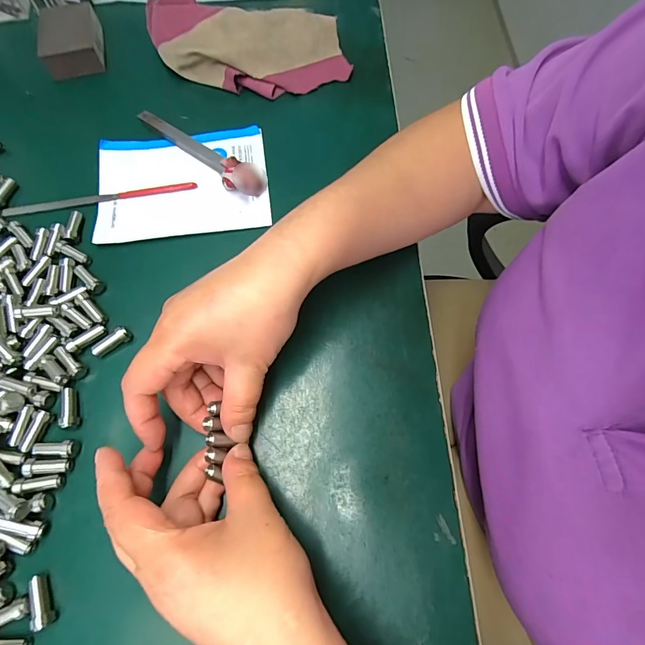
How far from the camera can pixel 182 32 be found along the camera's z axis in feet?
1.197

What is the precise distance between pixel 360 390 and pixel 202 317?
11.6cm

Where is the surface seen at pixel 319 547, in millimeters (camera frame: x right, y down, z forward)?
(-2, 132, 233)

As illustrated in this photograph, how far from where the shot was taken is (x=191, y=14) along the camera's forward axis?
0.366 metres

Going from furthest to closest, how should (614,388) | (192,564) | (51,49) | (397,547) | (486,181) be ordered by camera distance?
(51,49) → (486,181) → (397,547) → (614,388) → (192,564)

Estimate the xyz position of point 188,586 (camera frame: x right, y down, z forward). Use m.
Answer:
(-0.058, 0.113, 0.168)

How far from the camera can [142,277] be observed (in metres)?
0.298

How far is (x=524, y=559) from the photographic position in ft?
0.710

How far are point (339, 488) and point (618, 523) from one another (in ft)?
0.454

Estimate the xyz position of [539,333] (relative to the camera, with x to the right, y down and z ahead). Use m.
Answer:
(0.125, 0.007, 0.233)

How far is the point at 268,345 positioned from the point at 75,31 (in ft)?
1.214

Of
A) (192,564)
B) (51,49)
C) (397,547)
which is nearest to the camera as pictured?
(192,564)

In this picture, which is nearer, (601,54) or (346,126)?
(601,54)

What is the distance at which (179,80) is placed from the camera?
0.375m

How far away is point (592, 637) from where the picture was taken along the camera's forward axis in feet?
0.594

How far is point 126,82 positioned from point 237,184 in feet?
0.619

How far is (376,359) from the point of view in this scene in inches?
10.80

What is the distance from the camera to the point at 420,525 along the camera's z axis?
23.7cm

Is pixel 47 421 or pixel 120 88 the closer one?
pixel 47 421

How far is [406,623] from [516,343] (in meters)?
0.171

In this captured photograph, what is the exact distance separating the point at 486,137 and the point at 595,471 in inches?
8.40

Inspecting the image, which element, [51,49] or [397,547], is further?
[51,49]

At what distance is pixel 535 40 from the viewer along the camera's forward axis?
4.025 feet
